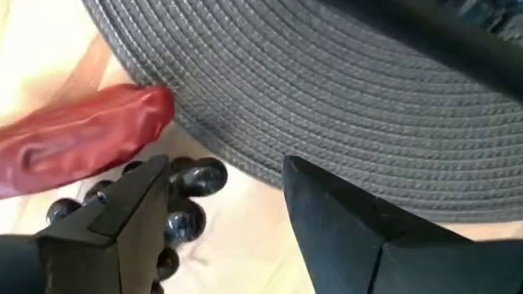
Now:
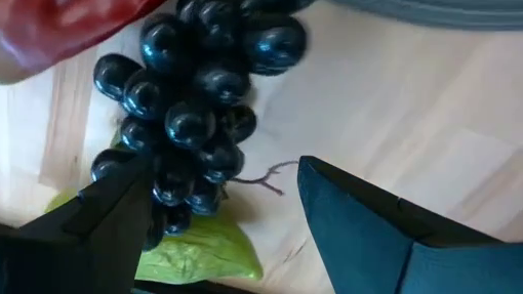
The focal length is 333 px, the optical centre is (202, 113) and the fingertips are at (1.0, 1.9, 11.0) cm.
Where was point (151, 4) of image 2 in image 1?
[101, 169]
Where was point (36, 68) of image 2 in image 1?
[6, 195]
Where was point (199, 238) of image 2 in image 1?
out of view
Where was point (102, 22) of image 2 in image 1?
[63, 174]
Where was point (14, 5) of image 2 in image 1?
[1, 153]
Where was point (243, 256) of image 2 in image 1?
out of view
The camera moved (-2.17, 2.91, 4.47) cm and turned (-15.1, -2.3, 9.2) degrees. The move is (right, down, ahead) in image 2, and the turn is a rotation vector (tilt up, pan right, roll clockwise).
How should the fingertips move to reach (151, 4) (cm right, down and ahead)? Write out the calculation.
In image 1: (101, 169)
Lens distortion: small
Without the rotation = (101, 169) rotated by (15.1, 2.3, -9.2) degrees = (120, 95)
Disparity in y = 95 - 4 = 91 px
Pixels from centre = 95 - 113 = -18 px
Depth = (focal length * move down - pixels from centre * move ahead) / disparity = (333 * 2.91 - (-18) * 4.47) / 91 = (969.03 - (-80.46)) / 91 = 1049.49 / 91 = 11.5 cm
Right of the camera = (x - centre x) * depth / focal length = (151 - 202) * 11.5 / 333 = -1.8 cm
Down from the camera = (y - centre y) * depth / focal length = (4 - 113) * 11.5 / 333 = -3.8 cm
Offset = (right, down, depth) - fingertips = (-1.8, -3.8, 11.5) - (1.0, 1.9, 11.0) = (-2.8, -5.7, 0.5) cm
If I closed now, would that point be between the fingertips? no
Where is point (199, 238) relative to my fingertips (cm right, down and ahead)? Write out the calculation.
In image 1: out of view, so can't triangulate
Depth: about 17.2 cm
Right of the camera = (x - centre x) * depth / focal length = (199 - 202) * 17.2 / 333 = -0.2 cm
Down from the camera = (y - centre y) * depth / focal length = (238 - 113) * 17.2 / 333 = 6.5 cm
Offset = (right, down, depth) - fingertips = (-0.2, 6.5, 17.2) - (1.0, 1.9, 11.0) = (-1.2, 4.6, 6.2) cm
If I closed now, would that point be between the fingertips? no
